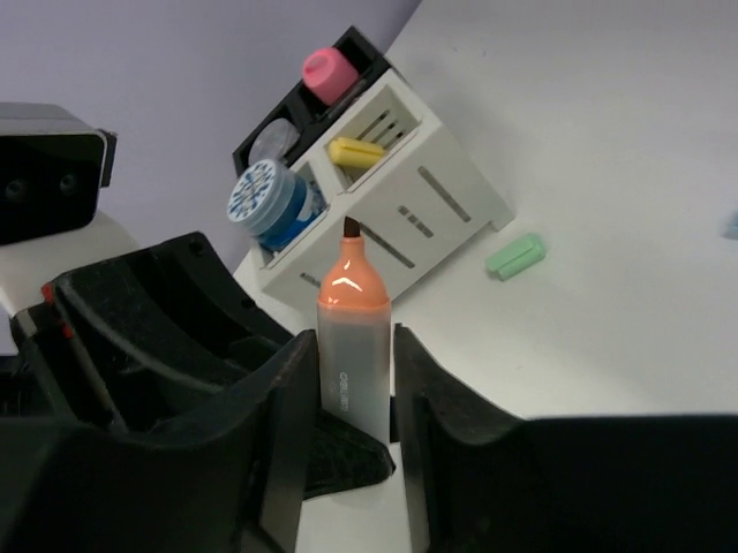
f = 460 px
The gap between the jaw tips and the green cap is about 25 cm.
